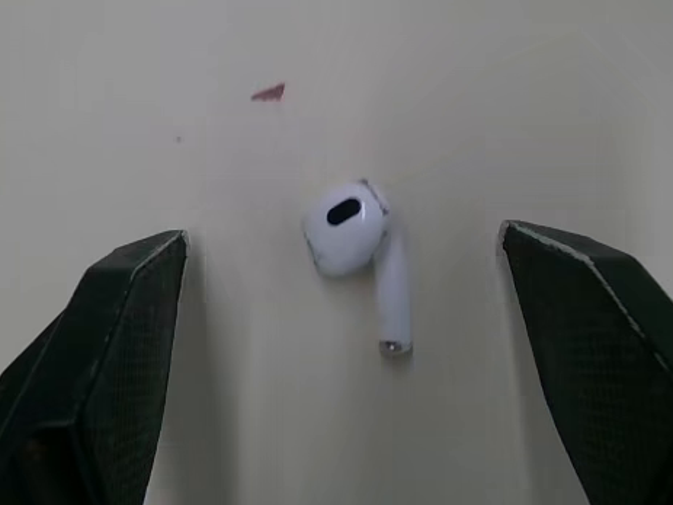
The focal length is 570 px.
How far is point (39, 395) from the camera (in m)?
0.062
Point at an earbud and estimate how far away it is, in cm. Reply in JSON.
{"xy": [349, 229], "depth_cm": 9.7}
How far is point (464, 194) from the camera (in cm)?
10.6
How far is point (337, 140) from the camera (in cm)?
10.8
